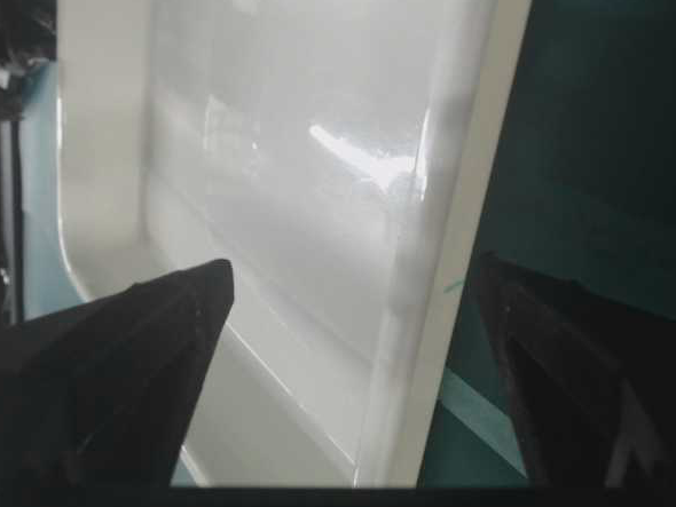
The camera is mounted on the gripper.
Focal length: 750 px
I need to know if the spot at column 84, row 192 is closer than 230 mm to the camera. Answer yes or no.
No.
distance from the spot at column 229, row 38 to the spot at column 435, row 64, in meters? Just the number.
0.12
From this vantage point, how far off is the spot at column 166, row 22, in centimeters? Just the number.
34
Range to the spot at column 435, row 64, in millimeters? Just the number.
191
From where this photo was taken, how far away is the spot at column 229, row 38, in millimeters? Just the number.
285
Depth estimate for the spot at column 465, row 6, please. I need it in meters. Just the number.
0.18
